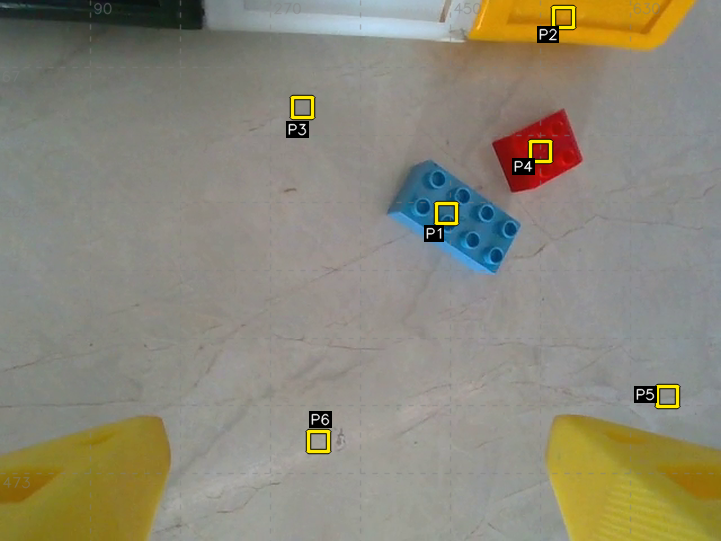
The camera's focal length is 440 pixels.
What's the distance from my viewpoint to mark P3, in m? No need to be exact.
0.22 metres

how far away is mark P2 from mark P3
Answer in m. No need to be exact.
0.14 metres

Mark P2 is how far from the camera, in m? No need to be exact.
0.22 metres

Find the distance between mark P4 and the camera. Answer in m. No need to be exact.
0.24 metres

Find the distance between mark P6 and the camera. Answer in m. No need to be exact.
0.23 metres

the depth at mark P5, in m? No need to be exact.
0.30 metres

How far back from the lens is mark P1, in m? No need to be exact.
0.22 metres

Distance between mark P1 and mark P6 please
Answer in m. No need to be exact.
0.14 metres

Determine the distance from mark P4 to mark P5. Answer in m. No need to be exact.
0.20 metres

